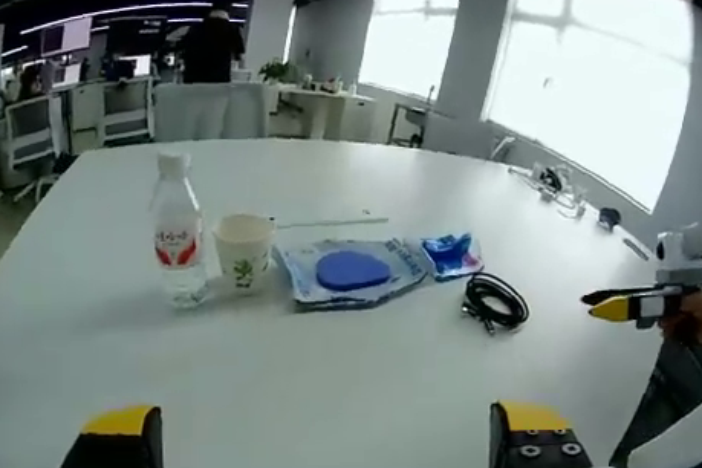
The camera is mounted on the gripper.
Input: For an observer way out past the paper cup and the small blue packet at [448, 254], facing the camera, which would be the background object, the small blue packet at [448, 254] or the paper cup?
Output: the paper cup
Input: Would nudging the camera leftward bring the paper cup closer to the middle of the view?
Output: yes
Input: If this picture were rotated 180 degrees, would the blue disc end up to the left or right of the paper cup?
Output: left
